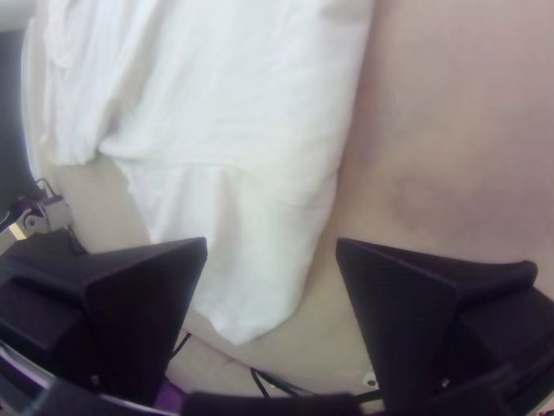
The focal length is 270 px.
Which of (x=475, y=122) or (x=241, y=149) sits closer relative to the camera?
(x=475, y=122)

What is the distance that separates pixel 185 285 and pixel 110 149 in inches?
8.82

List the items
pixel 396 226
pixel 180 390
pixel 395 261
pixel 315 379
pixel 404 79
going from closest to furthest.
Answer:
pixel 395 261
pixel 404 79
pixel 396 226
pixel 315 379
pixel 180 390

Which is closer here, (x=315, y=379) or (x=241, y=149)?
(x=241, y=149)

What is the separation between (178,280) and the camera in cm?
8.8

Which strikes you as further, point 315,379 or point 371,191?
point 315,379

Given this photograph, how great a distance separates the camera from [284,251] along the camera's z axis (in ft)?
0.560

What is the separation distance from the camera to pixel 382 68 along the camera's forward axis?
0.103 metres

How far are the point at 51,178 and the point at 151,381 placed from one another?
0.686 meters

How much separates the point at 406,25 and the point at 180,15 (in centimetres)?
14.9

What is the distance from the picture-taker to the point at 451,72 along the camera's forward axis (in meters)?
0.087

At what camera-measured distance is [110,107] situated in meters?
0.221

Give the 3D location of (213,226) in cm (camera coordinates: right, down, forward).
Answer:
(-4.8, 1.5, 19.7)

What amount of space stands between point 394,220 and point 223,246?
0.125 metres

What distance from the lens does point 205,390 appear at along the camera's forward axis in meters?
0.415

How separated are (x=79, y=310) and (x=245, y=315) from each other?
0.182 meters

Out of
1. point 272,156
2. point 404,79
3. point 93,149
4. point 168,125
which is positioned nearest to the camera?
point 404,79

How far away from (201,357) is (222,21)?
392 mm

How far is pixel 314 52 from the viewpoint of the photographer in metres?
0.114

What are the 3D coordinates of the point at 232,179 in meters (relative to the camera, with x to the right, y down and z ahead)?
(-0.029, -0.019, 0.170)

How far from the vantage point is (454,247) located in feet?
0.380

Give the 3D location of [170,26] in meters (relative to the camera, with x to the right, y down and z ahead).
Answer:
(-0.079, -0.131, 0.149)

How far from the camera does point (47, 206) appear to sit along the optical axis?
40.4 cm
